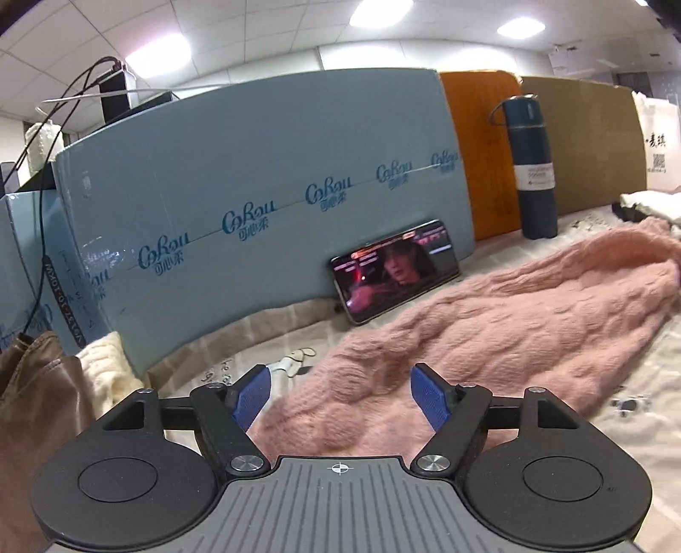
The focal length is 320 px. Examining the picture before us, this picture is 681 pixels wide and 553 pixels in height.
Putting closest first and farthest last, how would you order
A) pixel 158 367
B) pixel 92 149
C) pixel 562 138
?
pixel 92 149 < pixel 158 367 < pixel 562 138

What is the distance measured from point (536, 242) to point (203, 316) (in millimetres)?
448

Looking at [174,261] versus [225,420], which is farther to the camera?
[174,261]

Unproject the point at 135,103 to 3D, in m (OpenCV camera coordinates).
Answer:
(-0.241, -0.221, 0.262)

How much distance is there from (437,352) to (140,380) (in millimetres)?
273

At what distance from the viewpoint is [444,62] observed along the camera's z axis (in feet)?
11.490

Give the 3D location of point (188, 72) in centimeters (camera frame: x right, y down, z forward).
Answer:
(-182.3, -259.8, 275.5)

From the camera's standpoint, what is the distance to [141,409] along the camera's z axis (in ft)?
0.266

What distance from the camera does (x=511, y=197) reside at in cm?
45.2

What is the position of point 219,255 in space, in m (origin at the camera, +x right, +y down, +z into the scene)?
(-0.114, -0.035, 0.279)

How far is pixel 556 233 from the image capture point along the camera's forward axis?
41.3 cm

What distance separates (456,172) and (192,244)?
33.7cm

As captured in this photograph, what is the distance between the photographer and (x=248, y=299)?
300mm

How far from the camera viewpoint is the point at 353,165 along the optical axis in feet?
1.052

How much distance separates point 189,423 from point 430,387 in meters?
0.087

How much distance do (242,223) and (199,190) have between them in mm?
53

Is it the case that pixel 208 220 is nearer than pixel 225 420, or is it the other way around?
pixel 225 420

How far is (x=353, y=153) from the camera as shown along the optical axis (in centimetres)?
31.7

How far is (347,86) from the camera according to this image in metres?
0.296

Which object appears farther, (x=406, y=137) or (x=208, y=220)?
(x=406, y=137)

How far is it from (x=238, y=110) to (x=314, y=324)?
0.751 ft

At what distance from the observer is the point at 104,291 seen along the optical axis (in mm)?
234

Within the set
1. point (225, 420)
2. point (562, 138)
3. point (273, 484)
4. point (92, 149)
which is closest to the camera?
point (273, 484)
